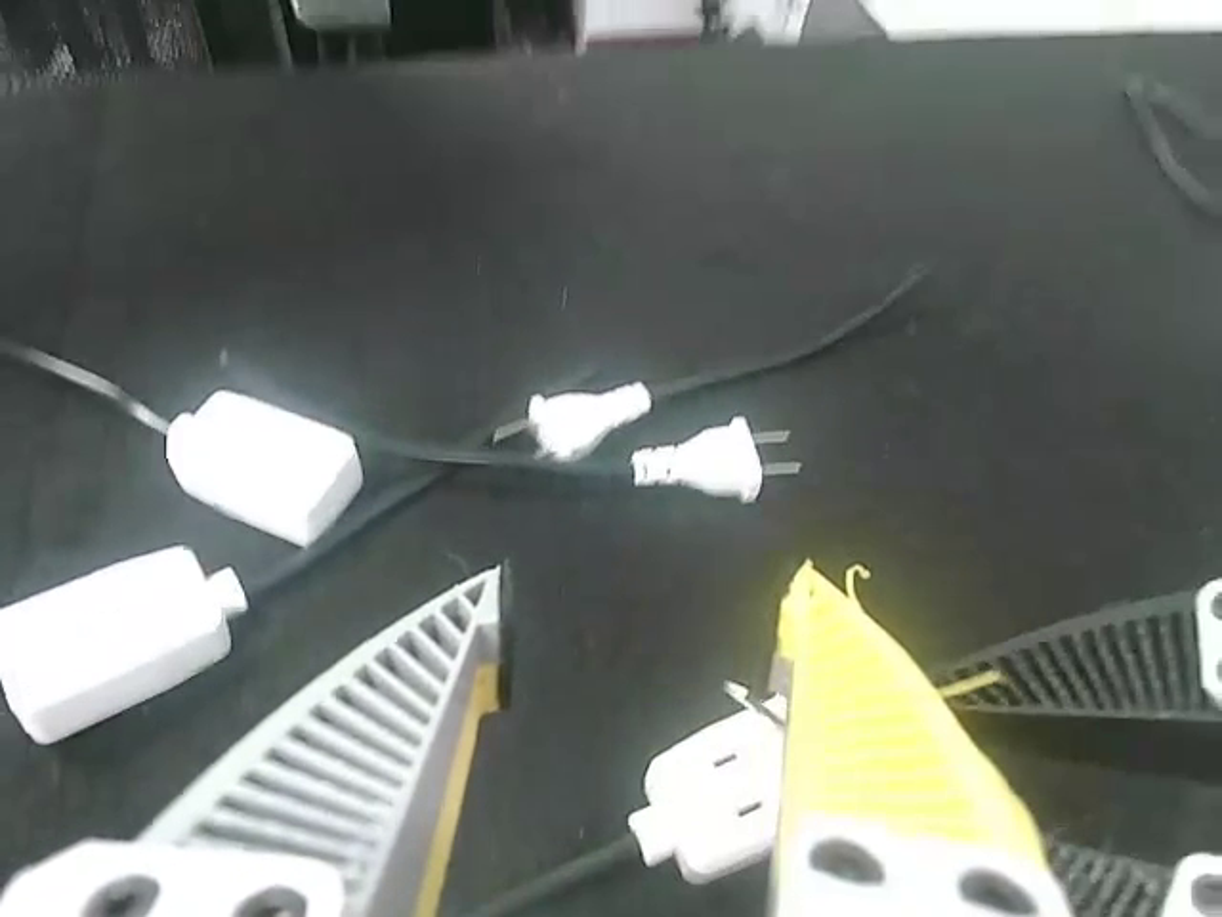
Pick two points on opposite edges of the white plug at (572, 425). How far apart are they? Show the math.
True size: about 3.5 cm
Edge pixels: (532, 431), (638, 417)
Size in pixels = sqrt((638 - 532)^2 + (431 - 417)^2) = 107 px
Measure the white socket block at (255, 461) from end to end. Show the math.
True size: about 5.5 cm
Edge pixels: (171, 428), (350, 500)
Size in pixels = sqrt((350 - 171)^2 + (500 - 428)^2) = 193 px
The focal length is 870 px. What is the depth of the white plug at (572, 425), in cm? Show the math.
Distance = focal length * true size / size in pixels = 870 * 3.5 / 107 = 28.5 cm
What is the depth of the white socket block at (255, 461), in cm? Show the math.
Distance = focal length * true size / size in pixels = 870 * 5.5 / 193 = 24.8 cm
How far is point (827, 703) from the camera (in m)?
0.092
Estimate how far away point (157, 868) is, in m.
0.068
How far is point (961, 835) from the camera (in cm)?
7.7
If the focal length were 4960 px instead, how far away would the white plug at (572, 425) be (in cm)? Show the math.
Distance = focal length * true size / size in pixels = 4960 * 3.5 / 107 = 162.2 cm
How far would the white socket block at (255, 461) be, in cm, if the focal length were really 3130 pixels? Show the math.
Distance = focal length * true size / size in pixels = 3130 * 5.5 / 193 = 89.2 cm
